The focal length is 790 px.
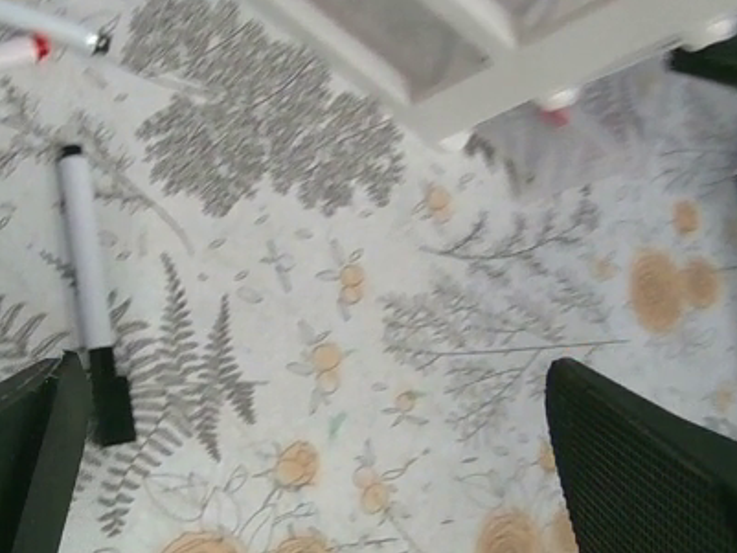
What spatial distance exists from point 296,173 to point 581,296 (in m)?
0.17

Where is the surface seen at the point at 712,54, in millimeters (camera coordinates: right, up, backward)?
(138, 90, -324)

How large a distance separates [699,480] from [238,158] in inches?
9.74

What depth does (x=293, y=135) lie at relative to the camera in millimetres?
327

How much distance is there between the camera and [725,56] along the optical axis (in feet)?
1.06

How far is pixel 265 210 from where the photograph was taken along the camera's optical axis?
0.32 metres

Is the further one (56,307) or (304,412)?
(304,412)

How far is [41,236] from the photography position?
0.868 ft

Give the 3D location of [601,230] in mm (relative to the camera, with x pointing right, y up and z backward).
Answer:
(122, 25, -425)

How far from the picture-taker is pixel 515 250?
1.271 ft

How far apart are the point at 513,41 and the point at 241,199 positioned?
11.9cm

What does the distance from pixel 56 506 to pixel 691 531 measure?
96 millimetres

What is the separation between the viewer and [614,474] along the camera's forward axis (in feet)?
0.38

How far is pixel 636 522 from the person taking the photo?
0.11 metres

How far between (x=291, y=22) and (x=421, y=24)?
5.5 centimetres

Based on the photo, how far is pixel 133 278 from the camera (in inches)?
11.06

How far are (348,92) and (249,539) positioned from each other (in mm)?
189

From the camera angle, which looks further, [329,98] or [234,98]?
[329,98]

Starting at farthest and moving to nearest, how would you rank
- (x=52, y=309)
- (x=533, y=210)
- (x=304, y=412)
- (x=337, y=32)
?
(x=533, y=210)
(x=337, y=32)
(x=304, y=412)
(x=52, y=309)

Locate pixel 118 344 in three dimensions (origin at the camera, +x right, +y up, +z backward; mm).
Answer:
(-89, -24, -275)

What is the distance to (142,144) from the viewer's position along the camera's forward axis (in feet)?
0.95

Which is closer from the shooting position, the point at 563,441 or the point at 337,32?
the point at 563,441

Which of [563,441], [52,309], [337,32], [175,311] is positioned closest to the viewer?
[563,441]
